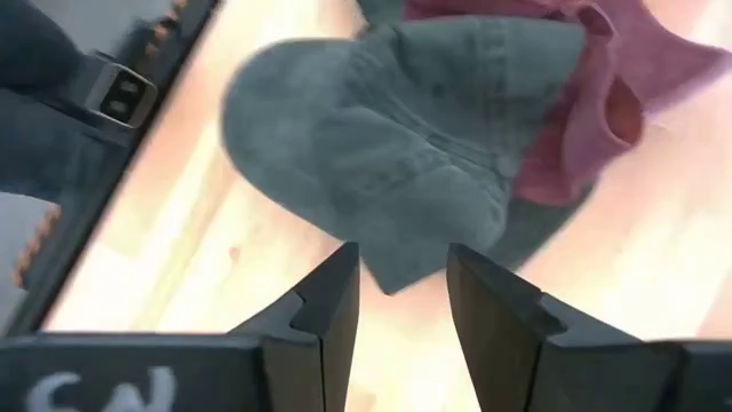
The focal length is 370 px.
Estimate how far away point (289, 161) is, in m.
0.224
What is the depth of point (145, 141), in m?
0.336
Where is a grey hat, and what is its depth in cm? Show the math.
Position in the image: (382, 124)
Endpoints: (394, 25), (434, 272)
Span in pixels = sqrt((434 - 394)**2 + (272 - 25)**2) = 250 px
Actual span ~ 14.2 cm
Distance = focal length * actual span / span in pixels = 370 * 14.2 / 250 = 21.0 cm
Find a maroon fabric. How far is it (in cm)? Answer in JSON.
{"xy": [644, 68], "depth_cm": 24.5}
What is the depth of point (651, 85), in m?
0.242
